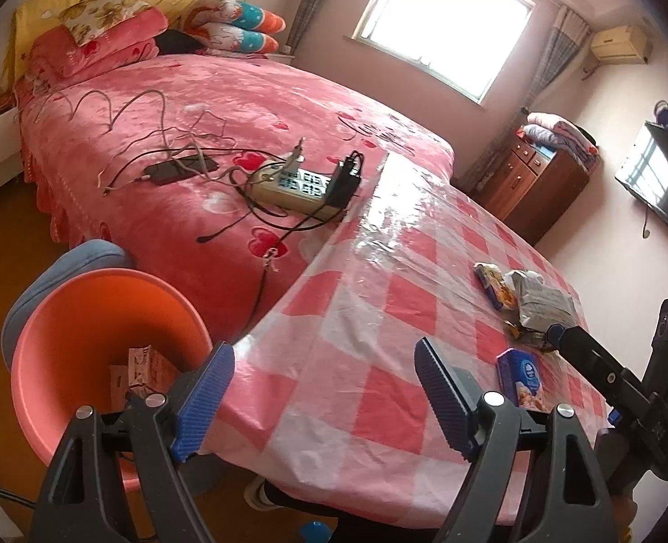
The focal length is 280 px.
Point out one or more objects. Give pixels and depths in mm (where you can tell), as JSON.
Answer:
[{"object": "worktop", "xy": [364, 301], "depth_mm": 235}, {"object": "power strip", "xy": [297, 188], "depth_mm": 449}, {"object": "orange plastic bin", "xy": [80, 337]}, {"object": "small printed carton", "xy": [148, 373], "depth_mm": 246}, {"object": "pink bed", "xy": [220, 111], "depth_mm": 646}]

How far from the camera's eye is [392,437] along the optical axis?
0.533 feet

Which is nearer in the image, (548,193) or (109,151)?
(109,151)

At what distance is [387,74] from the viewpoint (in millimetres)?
2154

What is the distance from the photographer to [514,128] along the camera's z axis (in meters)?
1.90

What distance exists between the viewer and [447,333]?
25.0 cm

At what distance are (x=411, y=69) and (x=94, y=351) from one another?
2910mm

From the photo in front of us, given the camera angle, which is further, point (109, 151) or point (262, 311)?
point (109, 151)

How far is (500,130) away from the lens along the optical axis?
203.0cm

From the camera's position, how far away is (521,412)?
6.4cm

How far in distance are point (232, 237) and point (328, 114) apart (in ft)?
2.48

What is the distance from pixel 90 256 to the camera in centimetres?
25.2

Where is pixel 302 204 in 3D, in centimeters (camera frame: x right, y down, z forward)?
(-5.2, -11.0, 44.3)

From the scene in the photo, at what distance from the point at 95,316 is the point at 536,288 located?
555 mm

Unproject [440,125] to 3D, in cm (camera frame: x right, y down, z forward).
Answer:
(104.5, -140.6, 226.7)

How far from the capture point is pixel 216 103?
682 millimetres

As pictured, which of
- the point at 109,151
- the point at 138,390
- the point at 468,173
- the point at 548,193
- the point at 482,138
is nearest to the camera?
the point at 138,390

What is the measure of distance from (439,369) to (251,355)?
0.13 meters
